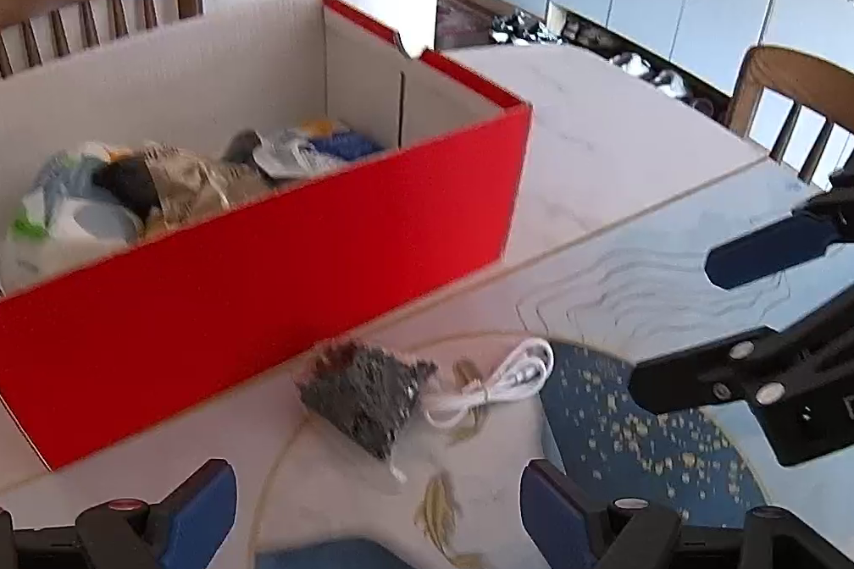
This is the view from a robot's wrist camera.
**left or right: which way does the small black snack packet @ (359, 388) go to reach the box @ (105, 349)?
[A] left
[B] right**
A

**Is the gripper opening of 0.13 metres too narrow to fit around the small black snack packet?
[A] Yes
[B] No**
B

